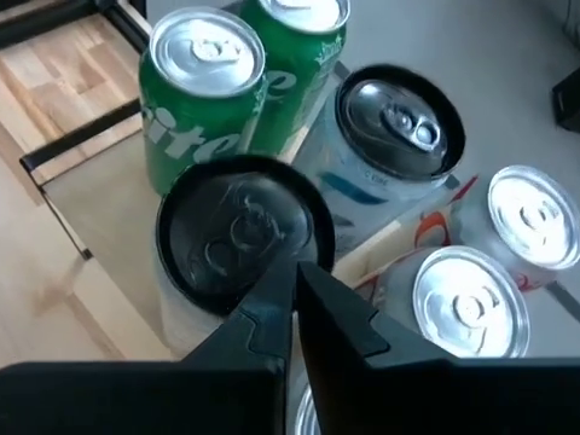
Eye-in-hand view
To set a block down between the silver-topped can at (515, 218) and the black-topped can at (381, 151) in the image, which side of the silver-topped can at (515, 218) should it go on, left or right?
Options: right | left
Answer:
left
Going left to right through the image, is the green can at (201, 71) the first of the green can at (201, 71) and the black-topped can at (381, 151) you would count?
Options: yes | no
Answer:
yes
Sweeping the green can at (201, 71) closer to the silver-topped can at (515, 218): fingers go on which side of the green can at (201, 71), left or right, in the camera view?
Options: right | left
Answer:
left
